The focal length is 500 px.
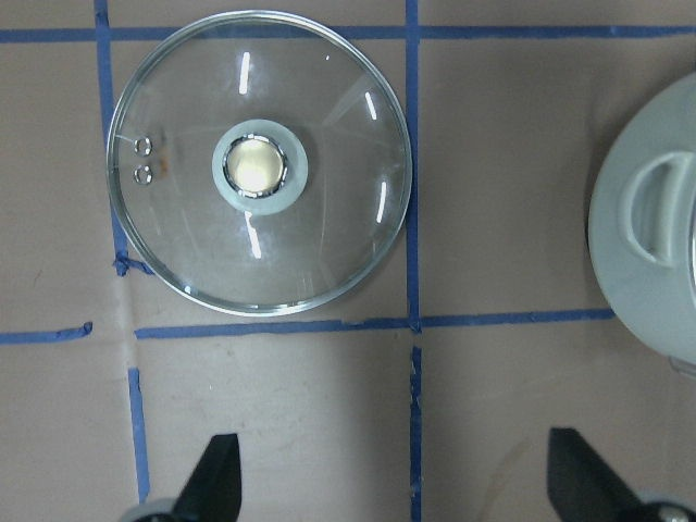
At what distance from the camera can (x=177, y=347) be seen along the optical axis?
17.34 inches

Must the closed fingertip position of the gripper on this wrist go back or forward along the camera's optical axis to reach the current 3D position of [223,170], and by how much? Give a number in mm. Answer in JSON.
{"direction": "forward", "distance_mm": 218}

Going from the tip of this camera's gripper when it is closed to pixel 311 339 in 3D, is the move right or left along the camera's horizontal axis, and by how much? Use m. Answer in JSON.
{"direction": "left", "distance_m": 0.048}

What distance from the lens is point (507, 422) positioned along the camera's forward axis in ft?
1.542

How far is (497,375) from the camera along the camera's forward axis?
0.462m

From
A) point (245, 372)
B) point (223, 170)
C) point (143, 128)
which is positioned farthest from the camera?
point (245, 372)

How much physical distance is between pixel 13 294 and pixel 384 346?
32.1 cm

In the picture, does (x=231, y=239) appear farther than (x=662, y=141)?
Yes

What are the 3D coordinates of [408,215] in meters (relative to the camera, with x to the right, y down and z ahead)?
(0.048, -0.038, 0.435)

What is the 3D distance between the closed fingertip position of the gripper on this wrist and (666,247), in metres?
0.257

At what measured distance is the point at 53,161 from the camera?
0.411 meters

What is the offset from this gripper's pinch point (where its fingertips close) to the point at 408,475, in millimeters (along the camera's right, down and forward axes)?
(40, 144, 311)

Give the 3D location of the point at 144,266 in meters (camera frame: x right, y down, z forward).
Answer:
(-0.178, 0.006, 0.428)

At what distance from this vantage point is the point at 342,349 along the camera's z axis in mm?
450

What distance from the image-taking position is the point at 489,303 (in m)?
0.452

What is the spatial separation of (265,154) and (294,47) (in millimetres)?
103

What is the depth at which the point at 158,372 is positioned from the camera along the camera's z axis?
0.443 meters

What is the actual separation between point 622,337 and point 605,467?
39.1 cm

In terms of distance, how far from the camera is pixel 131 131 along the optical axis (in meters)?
0.411

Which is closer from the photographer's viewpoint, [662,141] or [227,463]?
[227,463]

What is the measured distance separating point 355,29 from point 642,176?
0.799 ft

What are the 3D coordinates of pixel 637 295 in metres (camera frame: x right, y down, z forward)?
(0.208, 0.026, 0.367)

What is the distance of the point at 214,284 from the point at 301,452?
6.86 inches

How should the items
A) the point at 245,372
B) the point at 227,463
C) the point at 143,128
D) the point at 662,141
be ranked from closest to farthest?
1. the point at 227,463
2. the point at 662,141
3. the point at 143,128
4. the point at 245,372

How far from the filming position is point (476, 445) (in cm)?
47.1

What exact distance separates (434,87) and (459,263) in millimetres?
152

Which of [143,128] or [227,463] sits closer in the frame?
[227,463]
